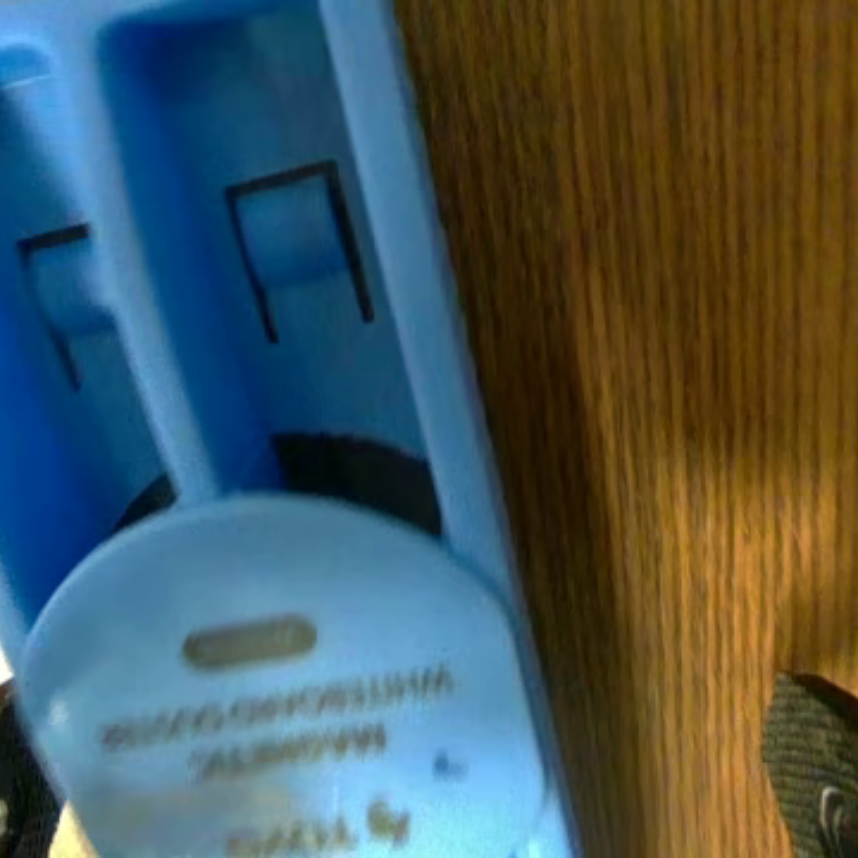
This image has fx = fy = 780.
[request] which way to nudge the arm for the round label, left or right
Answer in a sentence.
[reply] I'd say left.
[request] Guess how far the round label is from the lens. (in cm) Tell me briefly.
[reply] Depth: 7.3 cm.
